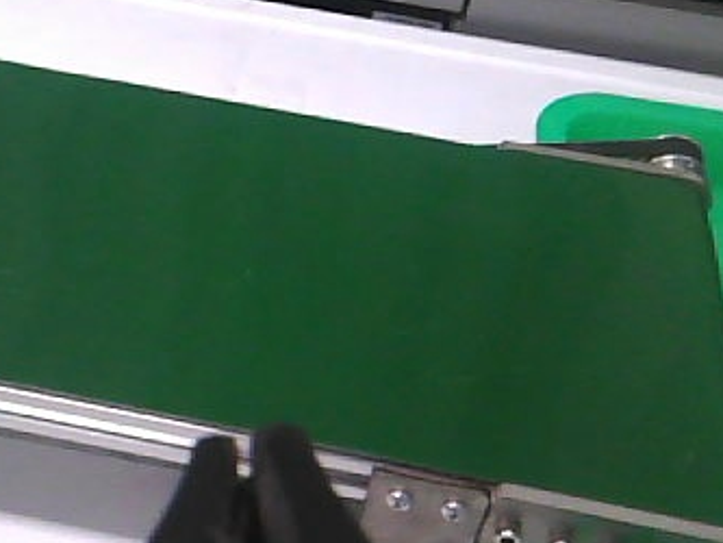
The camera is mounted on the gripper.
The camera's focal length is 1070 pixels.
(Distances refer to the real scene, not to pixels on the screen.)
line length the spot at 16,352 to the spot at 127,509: 0.076 metres
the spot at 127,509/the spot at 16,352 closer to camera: the spot at 16,352
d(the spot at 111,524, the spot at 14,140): 0.137 metres
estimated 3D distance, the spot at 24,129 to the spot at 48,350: 0.102 metres
